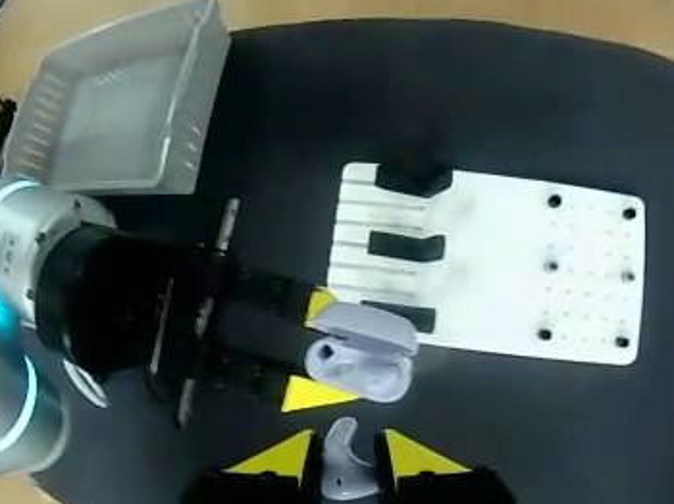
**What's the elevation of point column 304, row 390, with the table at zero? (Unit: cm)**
17.2 centimetres

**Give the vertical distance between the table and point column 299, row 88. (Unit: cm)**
0.0 centimetres

